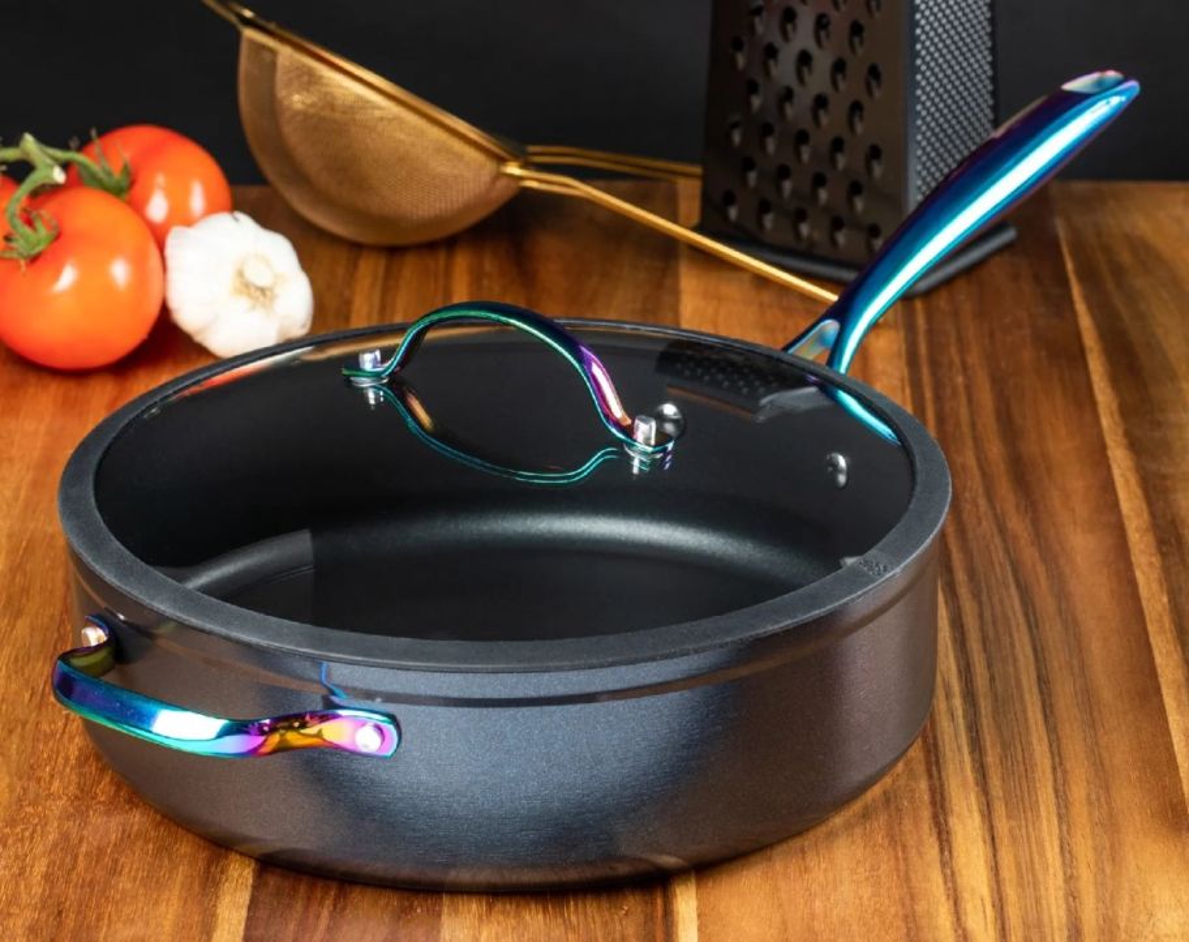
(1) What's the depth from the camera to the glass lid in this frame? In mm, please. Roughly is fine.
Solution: 914
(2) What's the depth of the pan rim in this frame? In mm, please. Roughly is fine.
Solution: 773
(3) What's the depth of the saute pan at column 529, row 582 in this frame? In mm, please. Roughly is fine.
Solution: 892
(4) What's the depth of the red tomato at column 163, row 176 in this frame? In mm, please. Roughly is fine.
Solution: 1351
